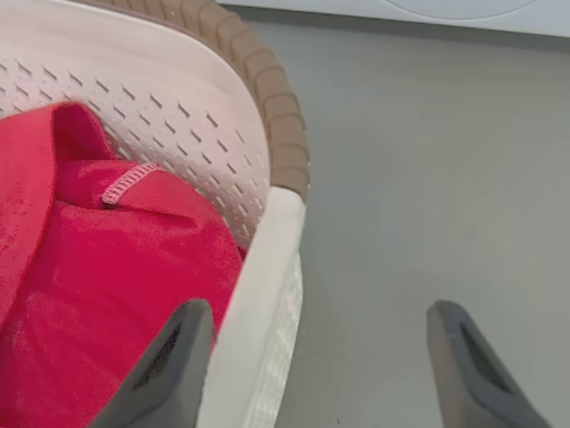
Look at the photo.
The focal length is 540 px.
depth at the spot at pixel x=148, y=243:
8.2 inches
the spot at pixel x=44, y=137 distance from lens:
8.6 inches
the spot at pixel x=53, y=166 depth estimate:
8.6 inches
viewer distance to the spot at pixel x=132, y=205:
8.5 inches
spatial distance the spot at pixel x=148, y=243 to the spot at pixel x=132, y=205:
0.7 inches
